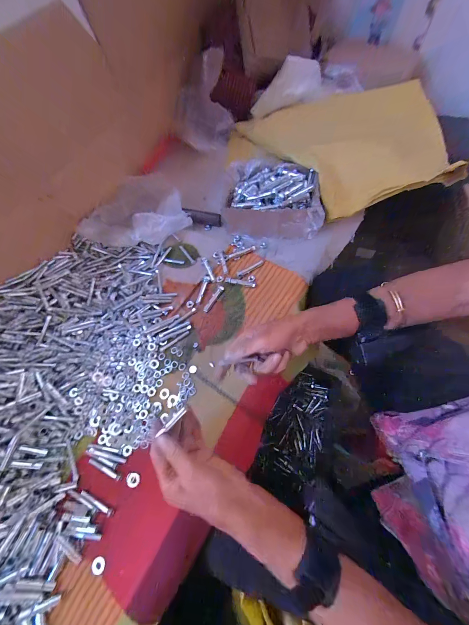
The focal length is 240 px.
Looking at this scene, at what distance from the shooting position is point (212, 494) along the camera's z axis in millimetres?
244

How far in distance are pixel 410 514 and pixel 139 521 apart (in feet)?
1.237

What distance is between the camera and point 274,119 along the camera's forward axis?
22.77 inches

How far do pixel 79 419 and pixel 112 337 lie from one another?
0.135m

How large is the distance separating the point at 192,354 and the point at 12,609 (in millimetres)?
363

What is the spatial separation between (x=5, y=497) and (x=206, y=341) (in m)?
0.347

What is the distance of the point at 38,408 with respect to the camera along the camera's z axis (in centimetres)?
36.6

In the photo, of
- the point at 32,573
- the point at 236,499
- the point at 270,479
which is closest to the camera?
the point at 236,499

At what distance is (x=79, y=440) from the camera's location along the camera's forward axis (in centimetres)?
36.3

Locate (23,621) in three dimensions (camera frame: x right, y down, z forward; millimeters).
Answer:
(-251, 368, 283)

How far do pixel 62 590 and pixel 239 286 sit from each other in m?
0.480

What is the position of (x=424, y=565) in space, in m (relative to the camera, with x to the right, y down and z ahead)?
(0.246, 0.327, 0.308)

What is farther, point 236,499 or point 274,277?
point 274,277

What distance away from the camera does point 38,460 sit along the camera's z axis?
13.63 inches

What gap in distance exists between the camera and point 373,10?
528 millimetres

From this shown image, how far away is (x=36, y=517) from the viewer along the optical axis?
0.323 metres

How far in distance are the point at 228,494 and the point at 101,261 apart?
47.6 cm

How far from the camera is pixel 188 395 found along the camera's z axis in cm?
37.6

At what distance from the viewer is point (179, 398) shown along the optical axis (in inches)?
14.77

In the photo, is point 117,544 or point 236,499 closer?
point 236,499

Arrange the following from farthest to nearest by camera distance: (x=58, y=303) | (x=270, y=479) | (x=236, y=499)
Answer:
(x=270, y=479) → (x=58, y=303) → (x=236, y=499)

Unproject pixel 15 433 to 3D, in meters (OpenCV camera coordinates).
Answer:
(-0.324, 0.180, 0.353)
